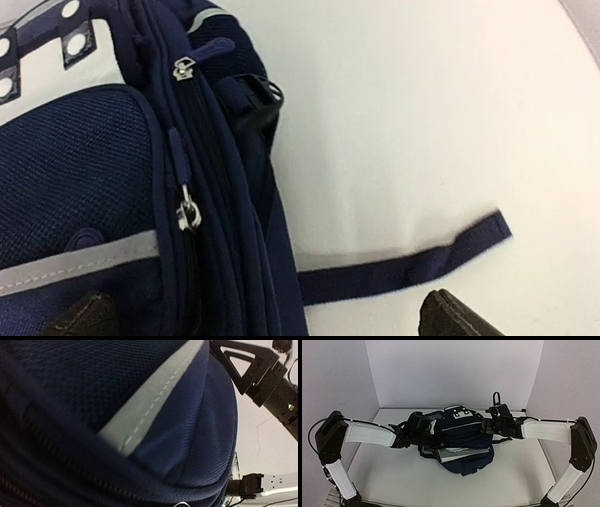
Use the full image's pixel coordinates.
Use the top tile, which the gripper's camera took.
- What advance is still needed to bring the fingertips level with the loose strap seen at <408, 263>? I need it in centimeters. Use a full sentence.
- Along the gripper's pointing direction, the loose strap seen at <408, 263> lies ahead of the fingertips by 10.2 cm.
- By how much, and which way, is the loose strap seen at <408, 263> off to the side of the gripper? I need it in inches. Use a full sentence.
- The left/right displacement of the loose strap seen at <408, 263> relative to the tool tip is 3.6 in right.
